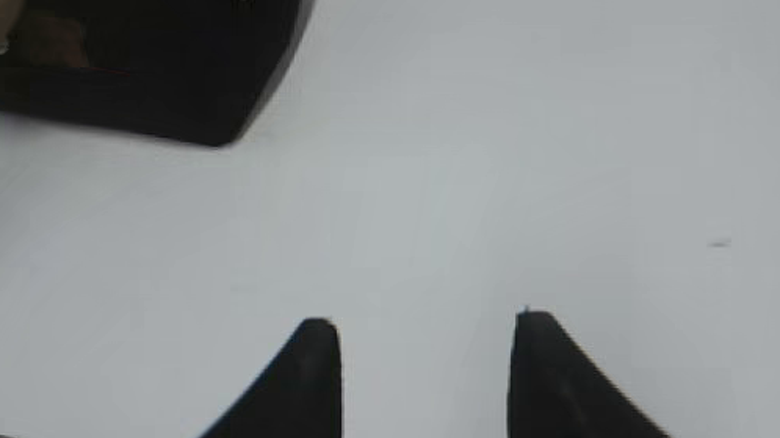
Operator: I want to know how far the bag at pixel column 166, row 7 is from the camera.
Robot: 0.368m
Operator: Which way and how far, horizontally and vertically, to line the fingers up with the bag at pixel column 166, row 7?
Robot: Left by 0.118m, up by 0.011m
